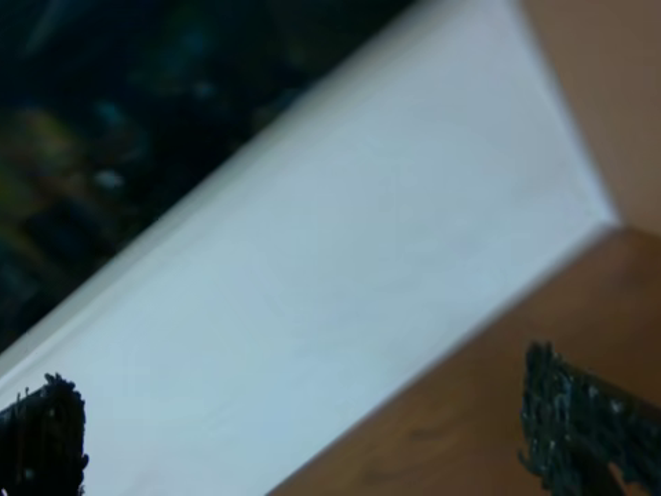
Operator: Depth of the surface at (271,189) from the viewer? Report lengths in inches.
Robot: 19.4 in from the camera.
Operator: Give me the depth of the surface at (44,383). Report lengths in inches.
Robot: Its depth is about 18.9 in.
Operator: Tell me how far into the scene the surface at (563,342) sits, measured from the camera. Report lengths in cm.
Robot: Roughly 54.2 cm from the viewpoint.
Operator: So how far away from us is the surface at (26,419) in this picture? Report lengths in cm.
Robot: The depth is 7.5 cm.
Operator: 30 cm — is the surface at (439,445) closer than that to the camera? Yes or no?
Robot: no
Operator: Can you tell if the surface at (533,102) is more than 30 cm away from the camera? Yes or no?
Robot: yes
